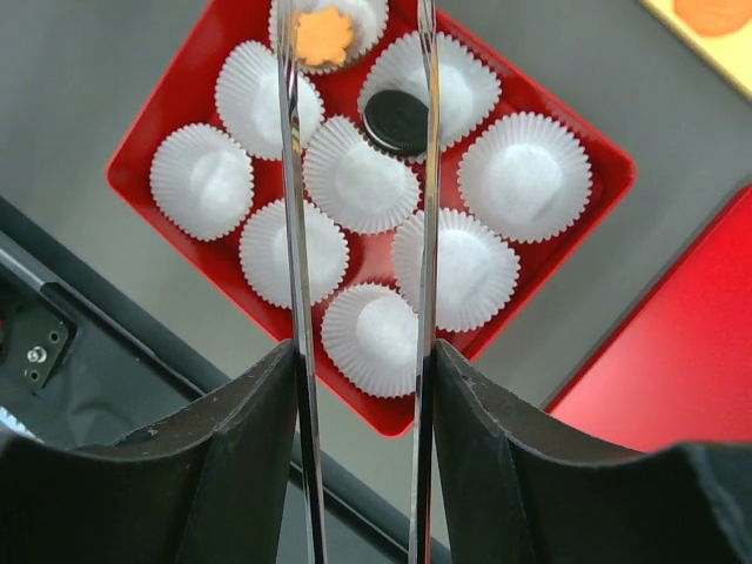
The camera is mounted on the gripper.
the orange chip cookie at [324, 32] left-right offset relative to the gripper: Left 2.8 centimetres
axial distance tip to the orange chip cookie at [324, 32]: 23.0 centimetres
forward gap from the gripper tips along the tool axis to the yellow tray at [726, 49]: 18.9 centimetres
